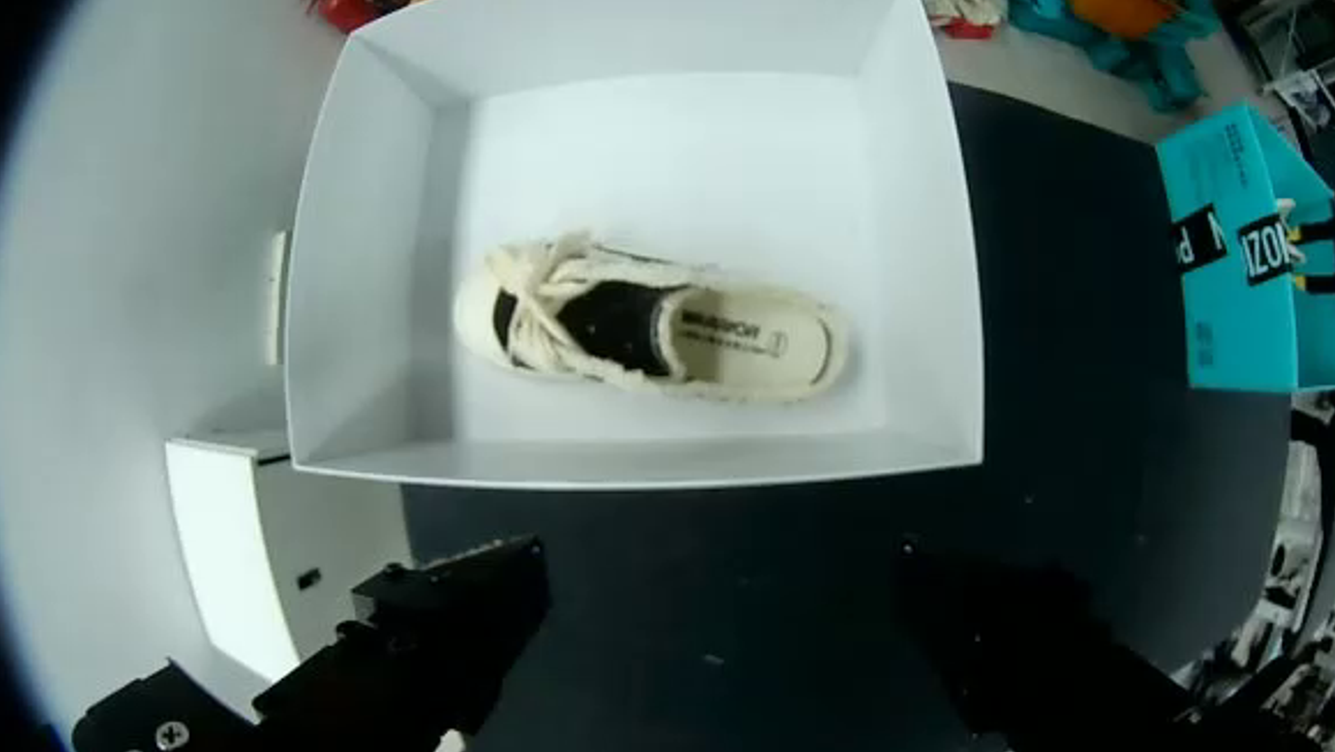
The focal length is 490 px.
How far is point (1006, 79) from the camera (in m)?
1.04
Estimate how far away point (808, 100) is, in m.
0.34
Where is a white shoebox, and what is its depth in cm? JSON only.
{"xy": [734, 109], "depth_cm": 33.7}
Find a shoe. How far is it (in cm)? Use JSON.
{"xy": [575, 307], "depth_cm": 27.6}
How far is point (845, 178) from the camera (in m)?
0.34
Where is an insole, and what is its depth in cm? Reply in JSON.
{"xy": [743, 340], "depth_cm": 31.6}
